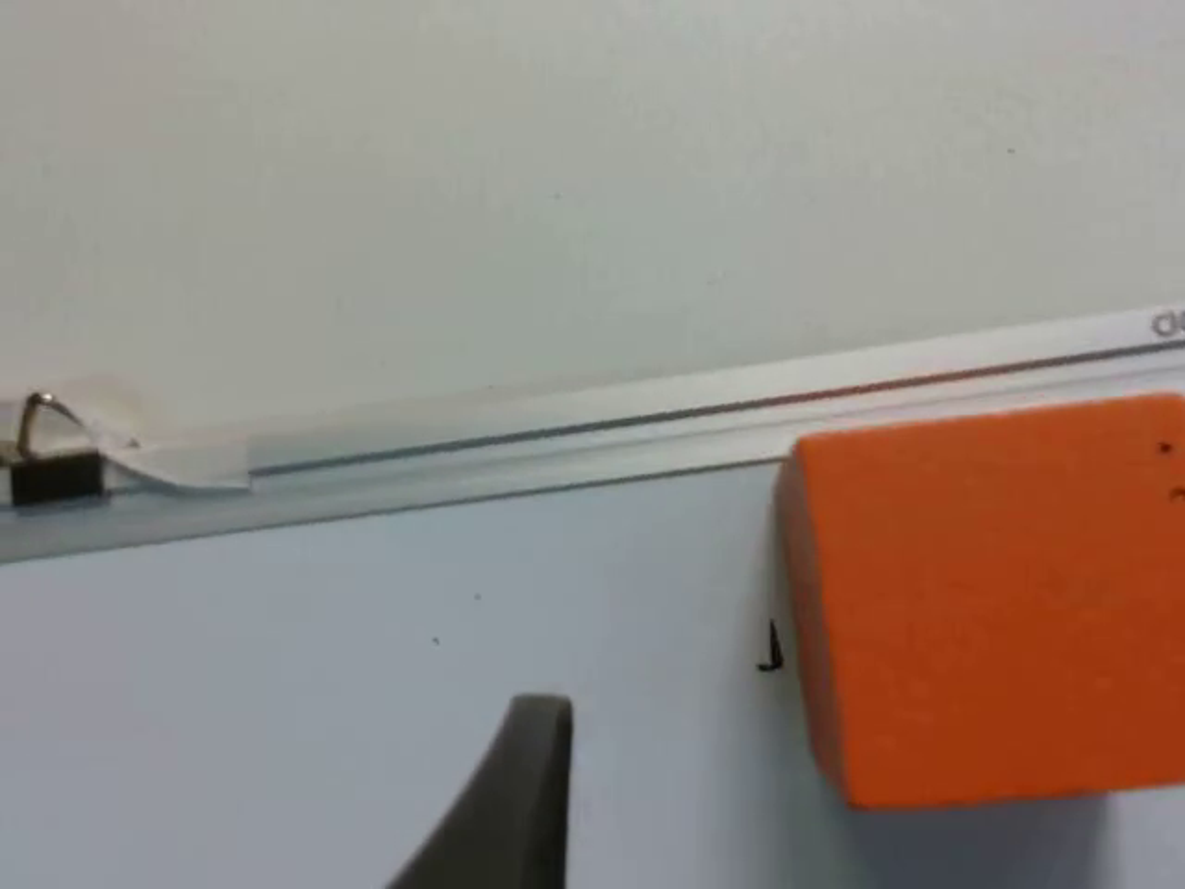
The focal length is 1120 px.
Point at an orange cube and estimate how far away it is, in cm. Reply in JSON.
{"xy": [998, 604], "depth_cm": 14.5}
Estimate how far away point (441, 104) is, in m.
0.216
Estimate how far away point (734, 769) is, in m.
0.195
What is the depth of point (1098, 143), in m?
0.206
